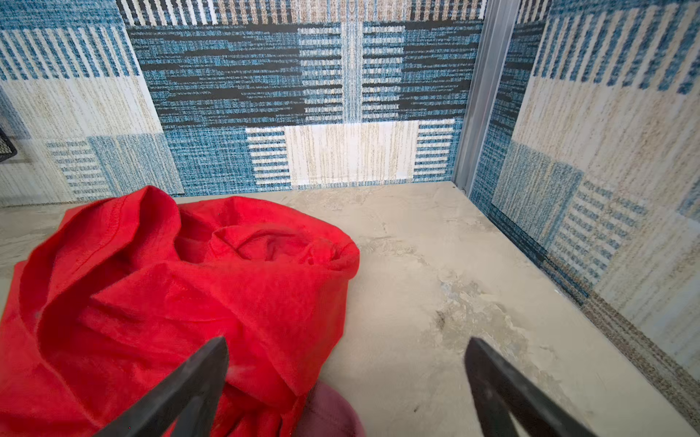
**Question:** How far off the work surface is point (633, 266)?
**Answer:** 3.5cm

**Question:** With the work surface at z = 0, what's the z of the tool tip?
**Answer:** 12.0cm

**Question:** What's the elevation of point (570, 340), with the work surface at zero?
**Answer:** 0.0cm

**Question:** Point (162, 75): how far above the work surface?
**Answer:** 18.5cm

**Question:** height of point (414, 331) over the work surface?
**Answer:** 0.0cm

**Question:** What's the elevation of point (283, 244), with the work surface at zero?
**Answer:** 7.6cm

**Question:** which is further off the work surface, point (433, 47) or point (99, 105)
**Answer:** Point (433, 47)

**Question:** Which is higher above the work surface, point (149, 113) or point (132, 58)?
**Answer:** Point (132, 58)

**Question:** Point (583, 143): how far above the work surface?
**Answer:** 12.2cm

